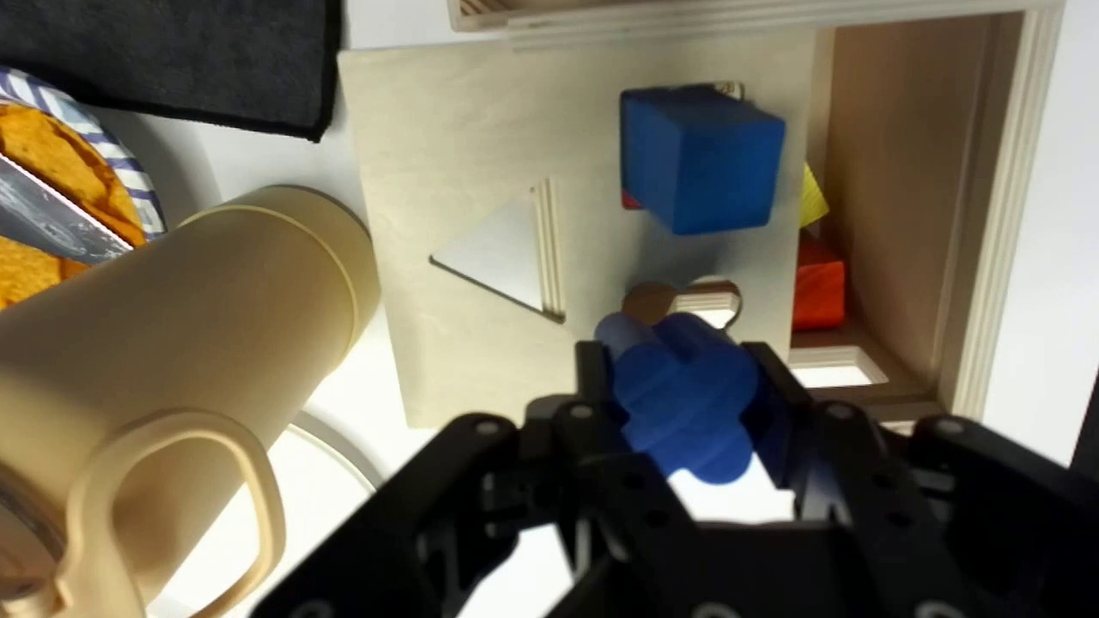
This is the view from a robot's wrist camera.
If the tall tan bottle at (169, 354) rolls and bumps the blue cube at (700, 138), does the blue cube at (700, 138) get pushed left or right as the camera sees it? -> Right.
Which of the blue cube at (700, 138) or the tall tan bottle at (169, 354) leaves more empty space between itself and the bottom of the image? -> The blue cube.
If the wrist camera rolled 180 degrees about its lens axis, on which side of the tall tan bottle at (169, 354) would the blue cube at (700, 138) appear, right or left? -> Left.
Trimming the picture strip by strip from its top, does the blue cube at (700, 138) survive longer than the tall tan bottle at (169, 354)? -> No.
